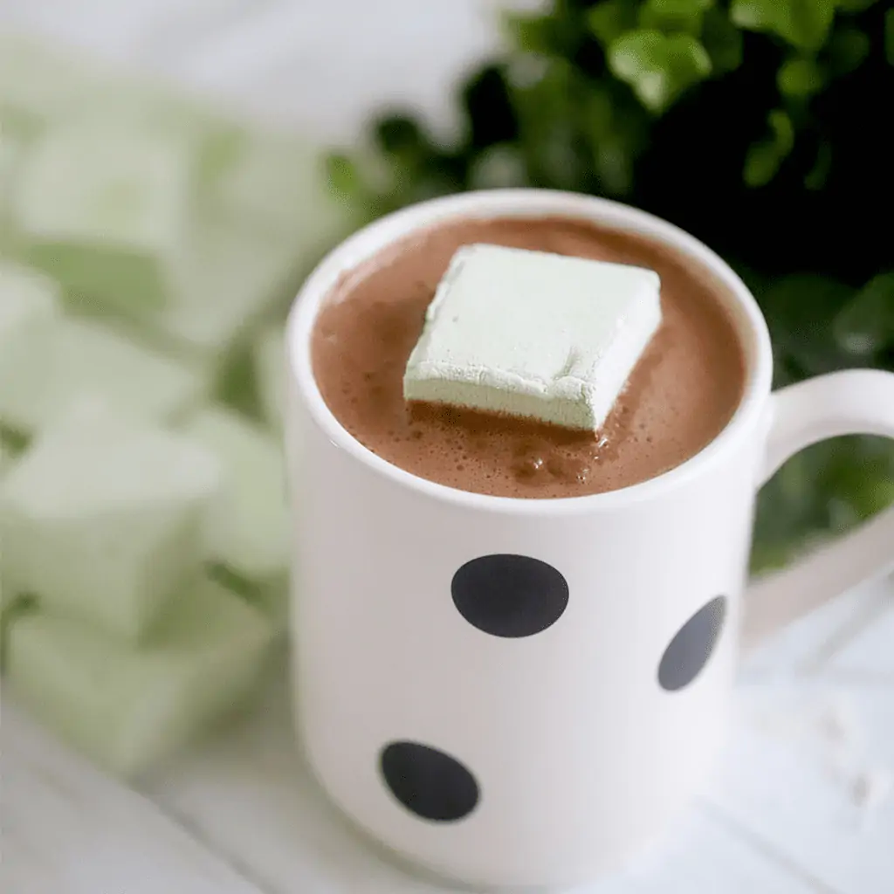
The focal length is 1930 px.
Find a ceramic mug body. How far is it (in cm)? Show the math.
Position in the image: (518, 620)
Opposite edges: (501, 883), (533, 190)
Apparent span = sqrt((533 - 501)^2 + (883 - 190)^2) = 694 px
Real span ≈ 12.3 cm
Distance = focal length * real span / apparent span = 1930 * 12.3 / 694 = 34.2 cm
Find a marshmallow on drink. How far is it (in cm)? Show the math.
Position in the image: (533, 334)
Opposite edges: (414, 348), (661, 319)
Apparent span = sqrt((661 - 414)^2 + (348 - 319)^2) = 249 px
Real span ≈ 4.3 cm
Distance = focal length * real span / apparent span = 1930 * 4.3 / 249 = 33.3 cm
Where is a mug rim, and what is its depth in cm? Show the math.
Position in the image: (521, 209)
Opposite edges: (289, 317), (772, 360)
Apparent span = sqrt((772 - 289)^2 + (360 - 317)^2) = 485 px
Real span ≈ 8.7 cm
Distance = focal length * real span / apparent span = 1930 * 8.7 / 485 = 34.6 cm
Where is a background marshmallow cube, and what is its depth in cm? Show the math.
Position in the image: (141, 677)
Opposite edges: (20, 698), (268, 652)
Apparent span = sqrt((268 - 20)^2 + (698 - 652)^2) = 252 px
Real span ≈ 5.2 cm
Distance = focal length * real span / apparent span = 1930 * 5.2 / 252 = 39.8 cm
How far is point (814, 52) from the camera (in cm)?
36.8
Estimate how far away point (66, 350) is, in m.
0.440
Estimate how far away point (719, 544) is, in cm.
33.5
